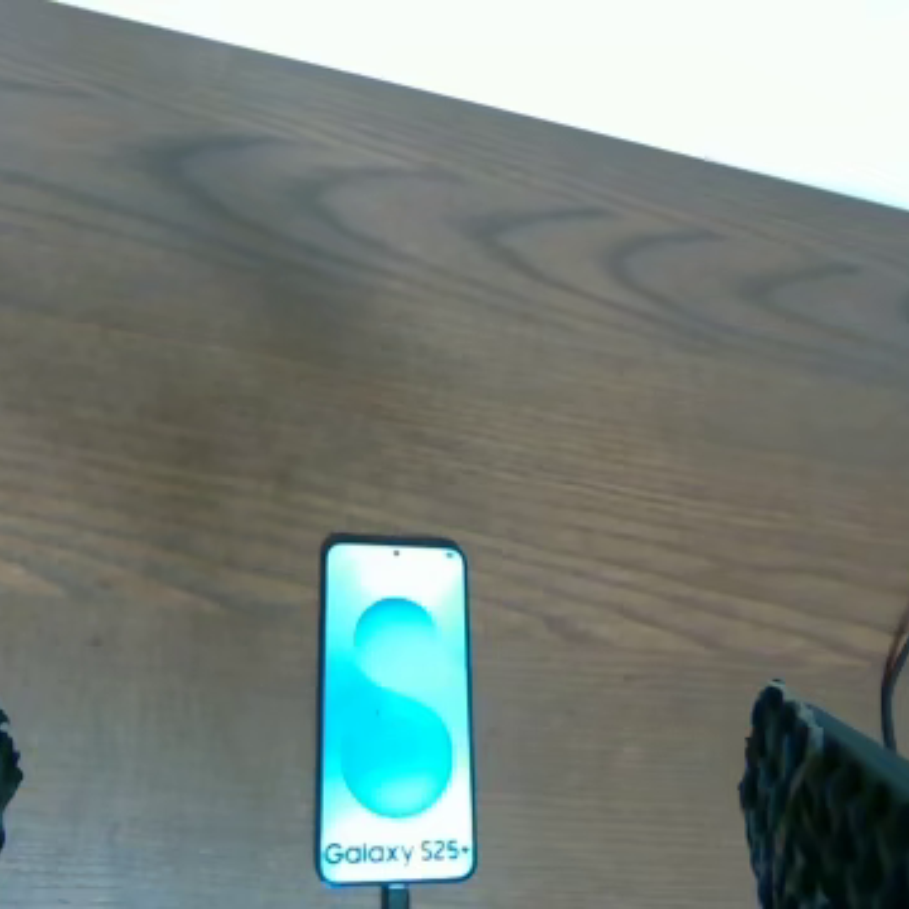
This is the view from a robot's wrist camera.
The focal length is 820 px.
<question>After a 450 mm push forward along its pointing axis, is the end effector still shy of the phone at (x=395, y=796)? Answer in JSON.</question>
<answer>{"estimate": false}</answer>
